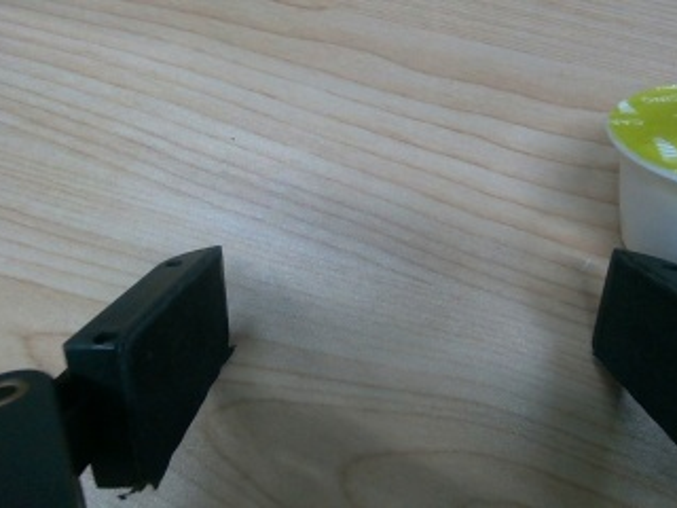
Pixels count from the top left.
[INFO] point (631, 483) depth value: 8.4 centimeters.
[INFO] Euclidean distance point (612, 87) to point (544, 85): 2.0 centimeters.
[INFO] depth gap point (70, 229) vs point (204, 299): 3.9 centimeters.
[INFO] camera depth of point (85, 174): 12.7 centimeters.
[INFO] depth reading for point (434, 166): 12.2 centimeters.
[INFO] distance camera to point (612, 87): 13.2 centimeters.
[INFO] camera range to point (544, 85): 13.3 centimeters.
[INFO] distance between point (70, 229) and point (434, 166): 9.5 centimeters.
